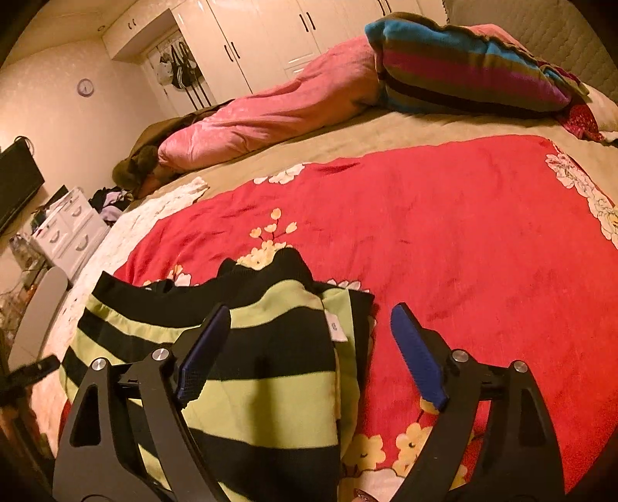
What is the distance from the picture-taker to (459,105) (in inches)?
15.50

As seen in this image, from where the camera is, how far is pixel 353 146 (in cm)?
45.2

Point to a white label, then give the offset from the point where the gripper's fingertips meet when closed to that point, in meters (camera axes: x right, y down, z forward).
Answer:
[337,328], offset (0.018, 0.017, 0.018)

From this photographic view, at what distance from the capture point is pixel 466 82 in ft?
1.098

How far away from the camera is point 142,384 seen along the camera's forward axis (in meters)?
0.054

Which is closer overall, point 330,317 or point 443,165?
point 330,317

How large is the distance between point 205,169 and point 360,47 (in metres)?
0.633

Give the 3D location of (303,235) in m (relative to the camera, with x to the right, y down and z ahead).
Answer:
(-0.006, -0.012, 0.281)

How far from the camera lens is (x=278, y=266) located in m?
0.181

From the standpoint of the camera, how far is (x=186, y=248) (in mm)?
355

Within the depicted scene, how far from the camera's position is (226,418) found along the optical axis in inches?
4.61

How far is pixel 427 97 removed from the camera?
1.407 feet

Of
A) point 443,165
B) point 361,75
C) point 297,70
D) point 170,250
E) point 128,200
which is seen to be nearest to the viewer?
point 443,165

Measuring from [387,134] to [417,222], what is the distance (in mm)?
313

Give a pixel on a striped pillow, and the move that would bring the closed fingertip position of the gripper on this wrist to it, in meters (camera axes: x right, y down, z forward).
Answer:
(463,69), offset (0.324, -0.405, 0.183)

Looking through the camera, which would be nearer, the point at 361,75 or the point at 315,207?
the point at 315,207

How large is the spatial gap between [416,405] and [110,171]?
2.676 metres

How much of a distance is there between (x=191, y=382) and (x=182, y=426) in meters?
0.024

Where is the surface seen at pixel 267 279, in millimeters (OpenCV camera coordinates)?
(-31, 26, 177)
